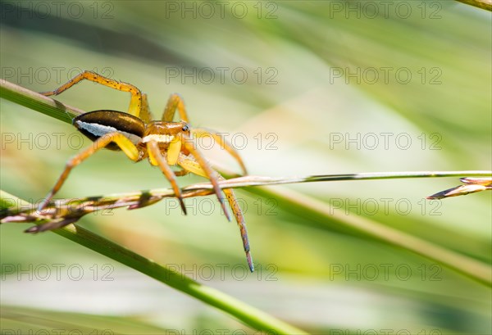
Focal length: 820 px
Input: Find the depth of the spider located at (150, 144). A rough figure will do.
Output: approx. 10 centimeters
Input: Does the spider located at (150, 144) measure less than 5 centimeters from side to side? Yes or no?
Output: yes
